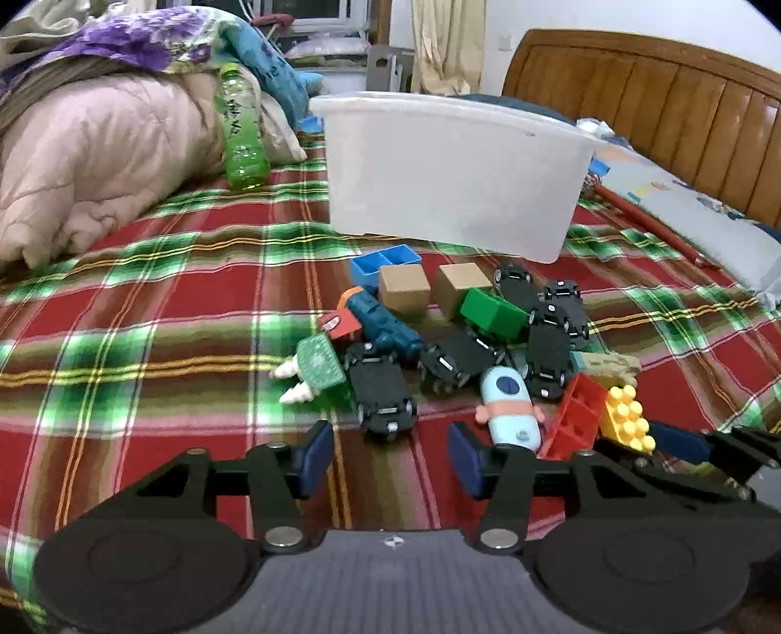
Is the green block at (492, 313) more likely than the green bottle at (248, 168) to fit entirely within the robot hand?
Yes.
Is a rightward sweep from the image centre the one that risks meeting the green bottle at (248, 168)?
No.
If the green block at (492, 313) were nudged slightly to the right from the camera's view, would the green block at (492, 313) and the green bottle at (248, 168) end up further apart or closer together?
Further apart.
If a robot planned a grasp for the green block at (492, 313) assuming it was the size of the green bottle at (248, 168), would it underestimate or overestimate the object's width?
Overestimate.
